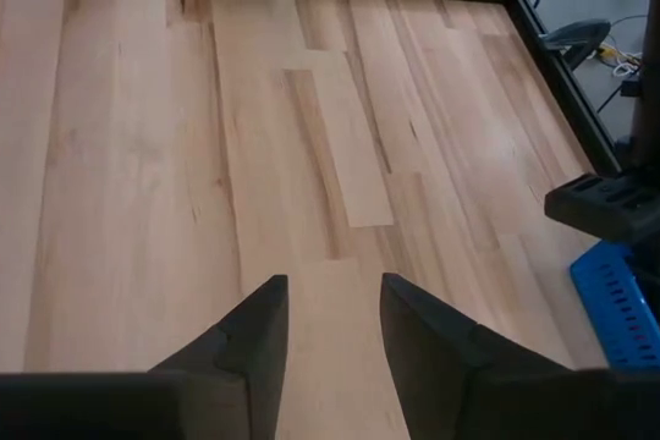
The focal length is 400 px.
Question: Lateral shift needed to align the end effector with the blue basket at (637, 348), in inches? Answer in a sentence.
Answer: Taken left-right from the claw, the blue basket at (637, 348) is located 9.5 in to the right.

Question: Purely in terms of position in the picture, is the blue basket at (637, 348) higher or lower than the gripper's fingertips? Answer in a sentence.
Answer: In the picture, the blue basket at (637, 348) appears lower than the gripper's fingertips.

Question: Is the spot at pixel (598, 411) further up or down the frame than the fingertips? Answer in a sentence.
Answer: In the frame, the spot at pixel (598, 411) appears further down.

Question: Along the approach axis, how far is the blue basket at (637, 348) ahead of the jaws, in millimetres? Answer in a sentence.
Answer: In the gripper's forward direction, the gap from the tips to the blue basket at (637, 348) measures 147 mm.

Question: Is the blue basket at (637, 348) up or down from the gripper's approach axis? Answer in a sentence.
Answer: For pointing at the blue basket at (637, 348), the required vertical shift in the gripper's own frame is down.

